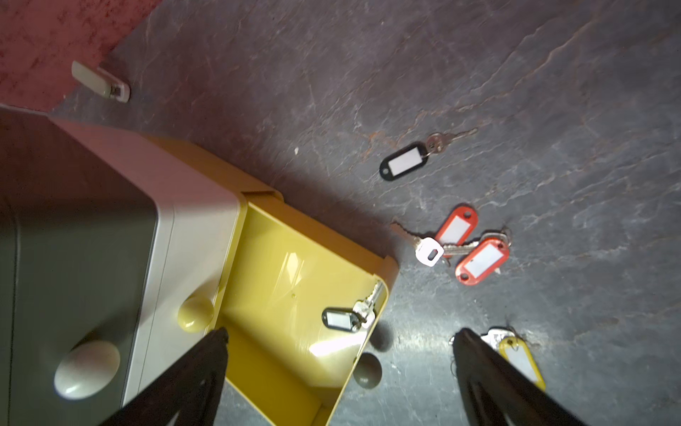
what depth is the surface at (149, 281) at
=> 176 mm, roughly.
Taking depth into account, what's the distance between the surface at (296, 168) and the surface at (99, 387)?
=> About 227 mm, straight-line.
The surface at (310, 271) — depth?
=> Estimated at 287 mm.
Depth estimate for the surface at (157, 317), please.
=> I'd estimate 195 mm.
